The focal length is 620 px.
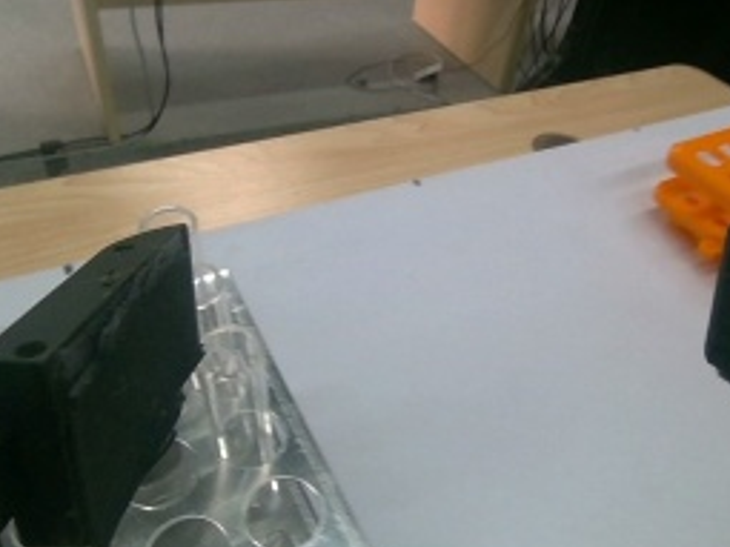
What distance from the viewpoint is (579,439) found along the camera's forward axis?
26.4 centimetres

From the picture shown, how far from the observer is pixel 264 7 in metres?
2.24

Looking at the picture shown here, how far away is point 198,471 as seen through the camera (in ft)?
0.53

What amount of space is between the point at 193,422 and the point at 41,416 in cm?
10.9

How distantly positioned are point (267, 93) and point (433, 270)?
1.57m

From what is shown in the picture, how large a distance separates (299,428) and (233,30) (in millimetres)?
2118

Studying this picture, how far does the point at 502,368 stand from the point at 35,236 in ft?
0.85

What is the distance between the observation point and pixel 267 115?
5.519 ft

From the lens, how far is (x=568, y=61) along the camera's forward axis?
145.0 cm

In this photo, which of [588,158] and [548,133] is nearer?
[588,158]

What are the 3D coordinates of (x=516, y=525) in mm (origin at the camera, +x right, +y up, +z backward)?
(57, -94, -235)

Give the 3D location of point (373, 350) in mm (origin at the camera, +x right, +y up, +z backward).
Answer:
(4, -35, -287)

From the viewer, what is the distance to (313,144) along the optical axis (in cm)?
44.0

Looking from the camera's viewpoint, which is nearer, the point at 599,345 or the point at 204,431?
the point at 204,431

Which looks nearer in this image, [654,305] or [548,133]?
[654,305]

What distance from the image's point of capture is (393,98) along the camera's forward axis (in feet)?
5.97

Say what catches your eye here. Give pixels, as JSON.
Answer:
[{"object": "clear tube", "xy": [167, 219]}]

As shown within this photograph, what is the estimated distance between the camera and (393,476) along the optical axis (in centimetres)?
24.4
